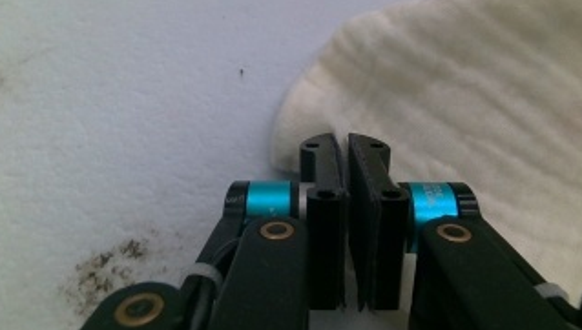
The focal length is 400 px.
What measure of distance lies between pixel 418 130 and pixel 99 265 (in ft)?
0.297

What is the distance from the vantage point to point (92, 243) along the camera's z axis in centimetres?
10.7

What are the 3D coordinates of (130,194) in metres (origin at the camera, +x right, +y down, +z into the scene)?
(-0.044, 0.008, 0.112)

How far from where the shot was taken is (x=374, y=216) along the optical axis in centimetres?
7.6

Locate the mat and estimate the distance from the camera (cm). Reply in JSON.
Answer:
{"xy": [81, 95], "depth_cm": 12.2}

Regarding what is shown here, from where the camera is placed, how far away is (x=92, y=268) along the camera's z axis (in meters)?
0.104

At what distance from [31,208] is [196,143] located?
1.84 inches

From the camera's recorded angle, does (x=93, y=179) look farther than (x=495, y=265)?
Yes

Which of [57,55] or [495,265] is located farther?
[57,55]

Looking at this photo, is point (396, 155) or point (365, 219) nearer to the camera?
point (365, 219)

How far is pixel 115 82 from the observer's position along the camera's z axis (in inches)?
4.90

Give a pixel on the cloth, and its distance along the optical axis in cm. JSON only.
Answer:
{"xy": [500, 75], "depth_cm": 11.2}

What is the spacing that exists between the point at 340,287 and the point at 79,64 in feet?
0.347

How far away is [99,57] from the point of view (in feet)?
0.418

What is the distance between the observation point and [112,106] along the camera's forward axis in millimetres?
121

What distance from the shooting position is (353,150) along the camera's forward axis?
0.310 ft

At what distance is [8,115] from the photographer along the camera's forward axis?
119 millimetres

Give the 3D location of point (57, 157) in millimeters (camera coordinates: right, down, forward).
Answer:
(-67, -2, 115)

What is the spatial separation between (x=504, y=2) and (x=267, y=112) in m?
0.086
